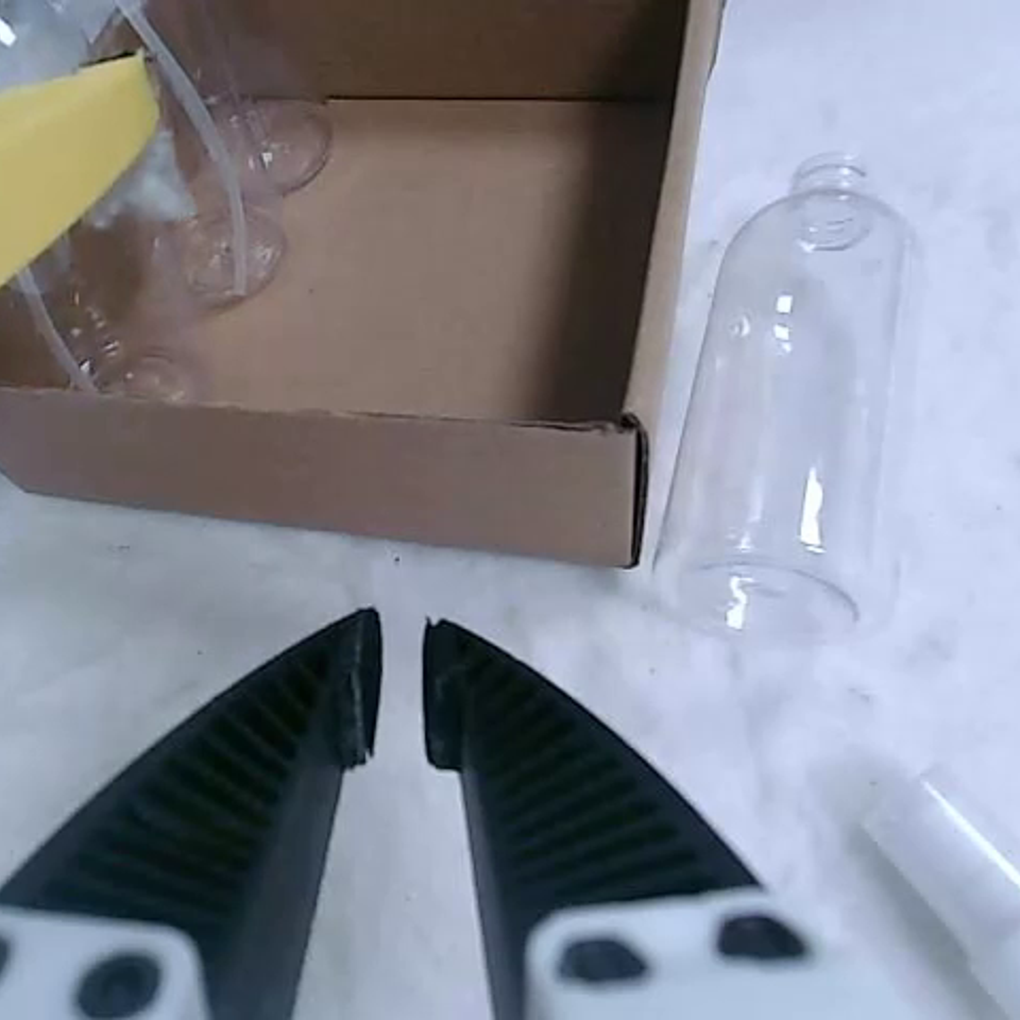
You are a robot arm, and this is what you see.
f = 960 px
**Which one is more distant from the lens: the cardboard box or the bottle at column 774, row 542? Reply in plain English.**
Ranking the cardboard box and the bottle at column 774, row 542 by depth, the farther comes out as the cardboard box.

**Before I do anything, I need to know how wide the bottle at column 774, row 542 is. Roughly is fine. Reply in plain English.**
A gripper closing on the bottle at column 774, row 542 needs an opening of about 2 inches.

